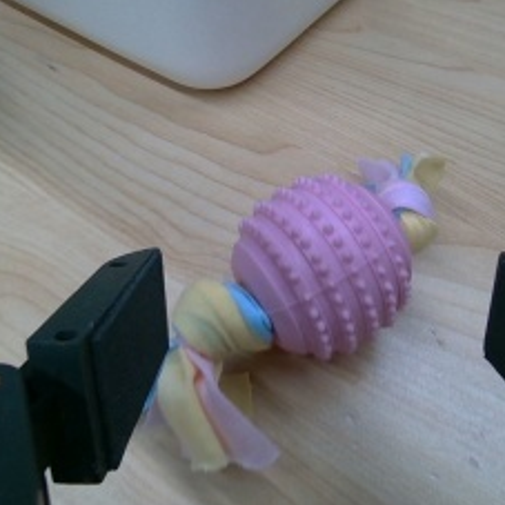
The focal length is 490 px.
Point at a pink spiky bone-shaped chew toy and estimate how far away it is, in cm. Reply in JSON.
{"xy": [334, 234], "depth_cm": 13.3}
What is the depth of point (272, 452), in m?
0.140
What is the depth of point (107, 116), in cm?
23.3
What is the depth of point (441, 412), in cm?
16.3
